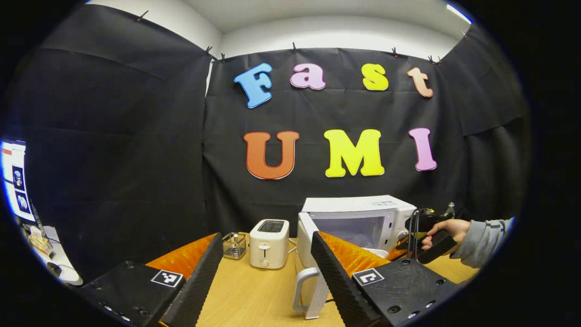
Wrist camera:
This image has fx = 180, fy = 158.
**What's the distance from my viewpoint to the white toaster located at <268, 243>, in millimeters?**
About 495 mm from the camera.

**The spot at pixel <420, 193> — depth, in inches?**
Its depth is about 32.4 in.

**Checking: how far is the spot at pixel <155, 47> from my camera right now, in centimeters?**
About 53.2 cm.

